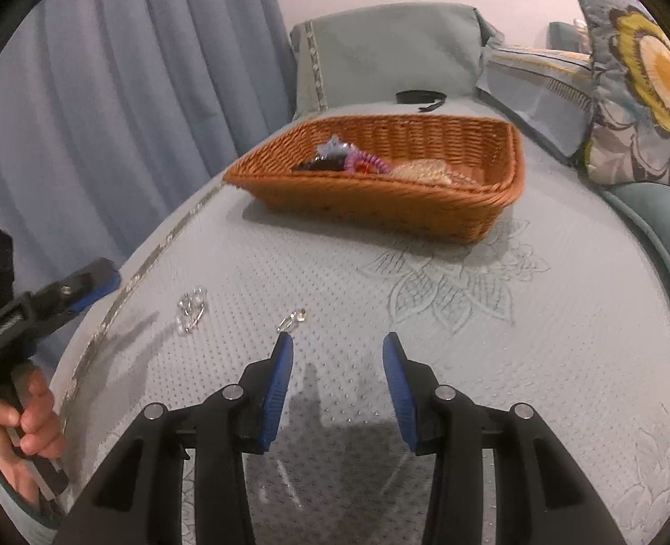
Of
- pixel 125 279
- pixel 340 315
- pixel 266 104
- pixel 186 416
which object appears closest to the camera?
pixel 186 416

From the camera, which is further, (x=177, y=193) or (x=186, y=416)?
(x=177, y=193)

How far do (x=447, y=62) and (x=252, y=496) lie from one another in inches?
47.16

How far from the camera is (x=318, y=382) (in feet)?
0.476

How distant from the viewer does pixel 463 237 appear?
0.187 m

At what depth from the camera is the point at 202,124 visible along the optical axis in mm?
628

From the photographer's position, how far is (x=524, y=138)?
1.293ft

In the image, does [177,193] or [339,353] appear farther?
[177,193]

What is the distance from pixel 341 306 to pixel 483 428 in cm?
12.9

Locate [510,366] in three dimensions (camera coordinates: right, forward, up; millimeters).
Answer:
(97, 122, -52)

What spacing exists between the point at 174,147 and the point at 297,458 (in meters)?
0.710

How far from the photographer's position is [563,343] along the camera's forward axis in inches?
4.67

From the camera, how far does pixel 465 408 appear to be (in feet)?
0.215

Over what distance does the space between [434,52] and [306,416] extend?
1152 mm

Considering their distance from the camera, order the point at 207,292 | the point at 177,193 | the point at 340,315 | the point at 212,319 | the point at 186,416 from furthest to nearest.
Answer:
the point at 177,193 → the point at 207,292 → the point at 212,319 → the point at 340,315 → the point at 186,416

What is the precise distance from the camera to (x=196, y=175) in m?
0.627

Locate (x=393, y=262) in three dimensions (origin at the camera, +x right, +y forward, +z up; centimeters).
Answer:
(4.4, 20.0, 0.8)

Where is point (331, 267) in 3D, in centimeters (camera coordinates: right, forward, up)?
(-0.3, 21.3, 0.4)

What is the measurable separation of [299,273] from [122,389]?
0.193m

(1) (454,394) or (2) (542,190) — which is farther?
(2) (542,190)

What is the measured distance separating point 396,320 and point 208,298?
6.32 inches

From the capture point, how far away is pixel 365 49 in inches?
31.38

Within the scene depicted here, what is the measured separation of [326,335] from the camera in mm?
167
